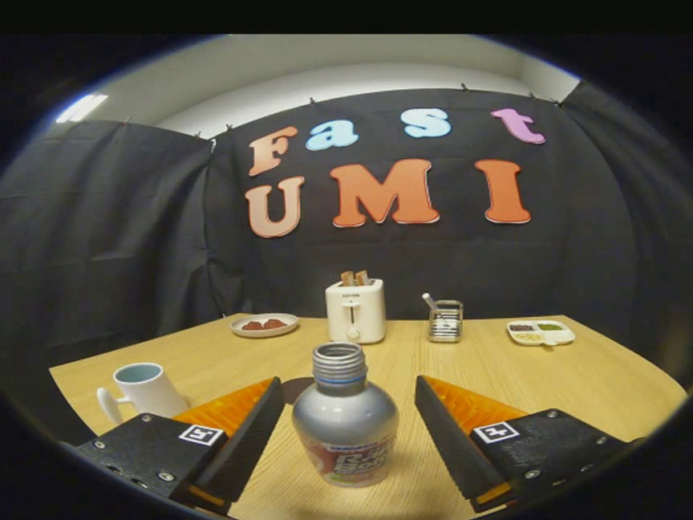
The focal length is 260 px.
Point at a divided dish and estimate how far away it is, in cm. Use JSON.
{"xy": [541, 332], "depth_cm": 49.0}
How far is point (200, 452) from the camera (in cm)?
6.4
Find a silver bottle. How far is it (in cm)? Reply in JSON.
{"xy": [344, 424], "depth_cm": 14.2}
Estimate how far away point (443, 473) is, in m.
0.176
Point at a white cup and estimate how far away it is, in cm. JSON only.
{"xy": [143, 389], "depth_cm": 24.3}
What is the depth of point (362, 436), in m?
0.141
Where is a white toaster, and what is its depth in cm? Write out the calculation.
Pixel: (355, 310)
Edges: (328, 315), (384, 310)
Apparent size = √((384 - 328)² + (315 - 310)²) = 56 px
True size ≈ 13.4 cm
Depth = focal length × true size / apparent size = 260 × 13.4 / 56 = 62.2 cm
